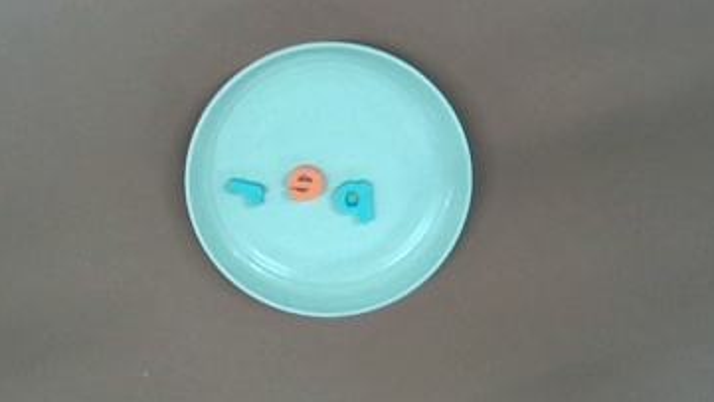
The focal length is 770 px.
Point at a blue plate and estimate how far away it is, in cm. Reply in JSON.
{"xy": [331, 169], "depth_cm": 54.9}
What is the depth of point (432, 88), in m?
0.512
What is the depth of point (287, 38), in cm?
52.5
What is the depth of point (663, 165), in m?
0.555
